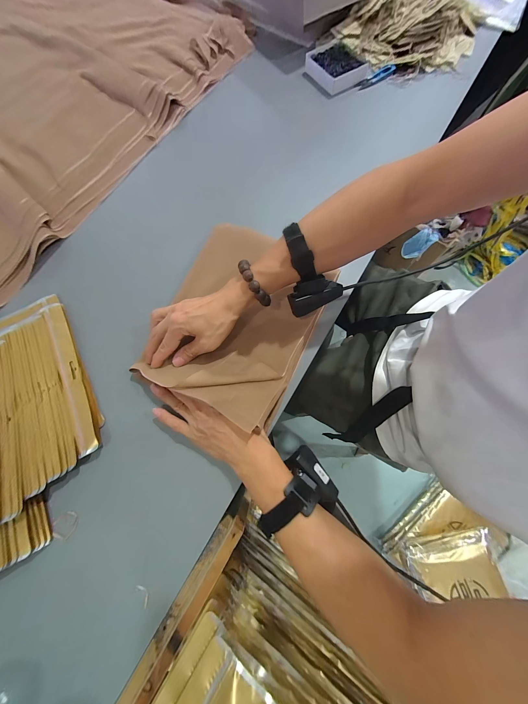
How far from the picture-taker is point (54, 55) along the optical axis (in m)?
0.527

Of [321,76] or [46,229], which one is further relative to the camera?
[321,76]

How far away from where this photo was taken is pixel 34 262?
0.418 metres

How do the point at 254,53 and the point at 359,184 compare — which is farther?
the point at 254,53

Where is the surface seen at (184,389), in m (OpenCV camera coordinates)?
(-0.104, 0.049, 0.317)

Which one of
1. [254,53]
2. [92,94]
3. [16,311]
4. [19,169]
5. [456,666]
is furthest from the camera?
[254,53]

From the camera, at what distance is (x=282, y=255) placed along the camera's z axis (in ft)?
0.969

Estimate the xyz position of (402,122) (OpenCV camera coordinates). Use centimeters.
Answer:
(33.5, -55.7, 58.6)

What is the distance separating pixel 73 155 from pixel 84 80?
196 mm

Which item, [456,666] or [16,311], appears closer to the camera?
[456,666]

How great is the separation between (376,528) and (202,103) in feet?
4.410

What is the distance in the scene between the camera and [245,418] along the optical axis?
294 millimetres

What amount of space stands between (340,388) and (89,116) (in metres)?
0.754

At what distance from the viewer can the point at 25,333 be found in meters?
0.371

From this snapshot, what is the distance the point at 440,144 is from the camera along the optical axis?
0.233 metres

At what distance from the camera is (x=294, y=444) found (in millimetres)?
963

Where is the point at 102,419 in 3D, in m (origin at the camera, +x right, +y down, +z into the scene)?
(-0.238, 0.100, 0.355)

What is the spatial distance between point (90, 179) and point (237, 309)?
17.08 inches

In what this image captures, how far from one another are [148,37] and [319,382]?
0.876 m

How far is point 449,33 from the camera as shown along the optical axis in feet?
1.816

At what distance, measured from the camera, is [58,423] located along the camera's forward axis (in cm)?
33.8

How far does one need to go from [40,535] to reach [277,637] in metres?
0.323

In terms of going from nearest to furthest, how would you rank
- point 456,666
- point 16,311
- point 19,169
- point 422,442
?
1. point 456,666
2. point 422,442
3. point 16,311
4. point 19,169
